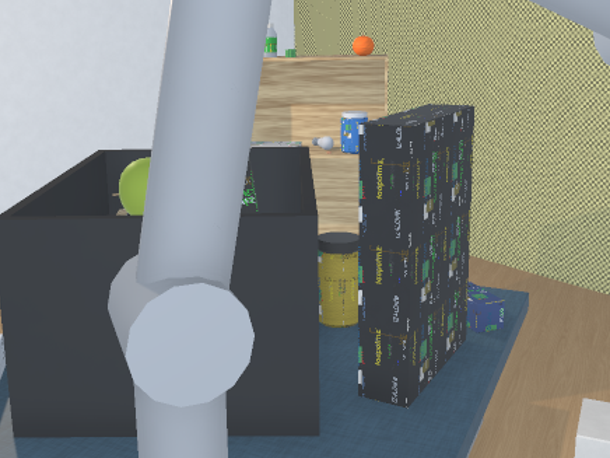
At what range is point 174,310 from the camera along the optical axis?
0.484 m

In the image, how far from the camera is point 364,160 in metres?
0.760

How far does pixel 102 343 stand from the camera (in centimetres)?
72.3

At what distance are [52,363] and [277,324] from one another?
0.220 meters

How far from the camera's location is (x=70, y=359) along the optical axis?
72.7cm

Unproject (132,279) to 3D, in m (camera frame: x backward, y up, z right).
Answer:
(-0.525, -0.035, -0.119)

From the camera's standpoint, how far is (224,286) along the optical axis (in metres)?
0.503

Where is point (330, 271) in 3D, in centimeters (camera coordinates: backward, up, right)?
(-98.6, -5.4, 3.3)

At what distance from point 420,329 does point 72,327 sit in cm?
35.3

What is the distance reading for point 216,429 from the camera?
53.8 centimetres

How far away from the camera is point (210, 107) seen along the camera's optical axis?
1.558 ft

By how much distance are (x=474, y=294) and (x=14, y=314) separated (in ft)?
1.908

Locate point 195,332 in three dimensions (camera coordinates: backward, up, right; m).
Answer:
(-0.493, -0.067, -0.071)

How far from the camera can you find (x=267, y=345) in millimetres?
726

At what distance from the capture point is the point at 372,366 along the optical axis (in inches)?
31.95
